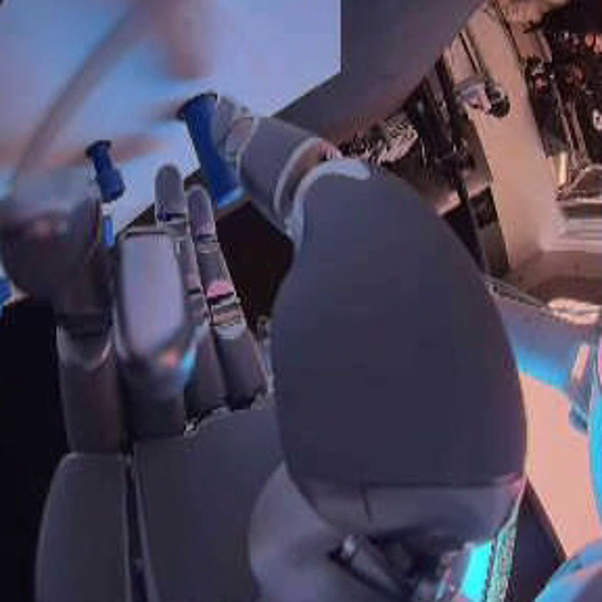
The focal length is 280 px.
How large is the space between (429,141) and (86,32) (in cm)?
66.3

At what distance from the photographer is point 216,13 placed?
2.86 inches

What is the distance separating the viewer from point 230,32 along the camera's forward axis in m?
0.086

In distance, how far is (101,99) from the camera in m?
0.072

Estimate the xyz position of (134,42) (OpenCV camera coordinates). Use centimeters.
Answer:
(-5.2, -6.3, 6.1)

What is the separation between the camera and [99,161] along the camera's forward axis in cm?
9.2

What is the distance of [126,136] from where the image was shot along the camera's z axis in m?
0.103

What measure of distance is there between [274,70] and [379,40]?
0.104m

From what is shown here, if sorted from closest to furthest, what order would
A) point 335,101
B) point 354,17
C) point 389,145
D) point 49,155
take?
point 49,155, point 354,17, point 335,101, point 389,145

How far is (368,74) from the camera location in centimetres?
23.8

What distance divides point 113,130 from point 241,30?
2.53 inches

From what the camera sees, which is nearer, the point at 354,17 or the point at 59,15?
the point at 59,15

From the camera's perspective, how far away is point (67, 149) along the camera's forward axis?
8.1cm

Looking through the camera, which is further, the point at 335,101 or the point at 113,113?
the point at 335,101

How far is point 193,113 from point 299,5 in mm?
62

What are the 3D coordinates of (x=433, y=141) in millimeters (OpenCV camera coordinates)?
(305, -275, 548)

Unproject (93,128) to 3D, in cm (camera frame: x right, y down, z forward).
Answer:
(-8.2, -5.2, 8.1)

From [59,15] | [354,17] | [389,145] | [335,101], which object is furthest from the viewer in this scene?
[389,145]

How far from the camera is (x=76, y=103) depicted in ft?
0.213

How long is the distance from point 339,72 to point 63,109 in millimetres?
202

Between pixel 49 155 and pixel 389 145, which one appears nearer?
pixel 49 155

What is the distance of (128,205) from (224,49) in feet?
0.491

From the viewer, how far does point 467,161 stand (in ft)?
1.754
